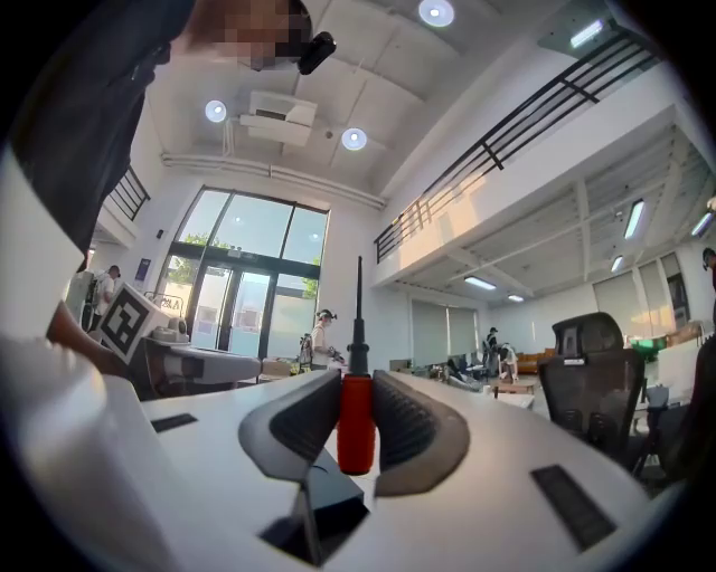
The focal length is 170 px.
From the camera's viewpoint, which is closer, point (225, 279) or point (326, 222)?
point (225, 279)

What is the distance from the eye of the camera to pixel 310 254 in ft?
12.842

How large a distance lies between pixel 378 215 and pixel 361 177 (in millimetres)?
1467

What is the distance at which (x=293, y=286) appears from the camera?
140.77 inches

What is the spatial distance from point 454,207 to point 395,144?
3.340 metres

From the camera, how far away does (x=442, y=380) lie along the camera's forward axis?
4.444 meters

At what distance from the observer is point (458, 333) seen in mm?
5430

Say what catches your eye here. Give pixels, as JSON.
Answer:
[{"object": "red handle", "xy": [355, 422]}]

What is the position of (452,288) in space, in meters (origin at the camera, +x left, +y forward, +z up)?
(-2.718, 4.625, -0.050)

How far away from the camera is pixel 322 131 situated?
3.441 meters

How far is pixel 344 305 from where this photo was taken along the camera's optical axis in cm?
368.2

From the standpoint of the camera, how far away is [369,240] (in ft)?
14.565

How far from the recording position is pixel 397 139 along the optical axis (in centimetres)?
366.1

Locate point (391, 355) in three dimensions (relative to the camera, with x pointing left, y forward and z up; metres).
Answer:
(-0.735, 3.857, -1.655)

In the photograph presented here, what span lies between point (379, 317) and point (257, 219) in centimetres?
383.1

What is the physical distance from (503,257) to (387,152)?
4095mm

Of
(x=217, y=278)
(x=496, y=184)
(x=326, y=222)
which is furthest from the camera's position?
(x=326, y=222)

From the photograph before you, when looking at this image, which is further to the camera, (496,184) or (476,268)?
(476,268)
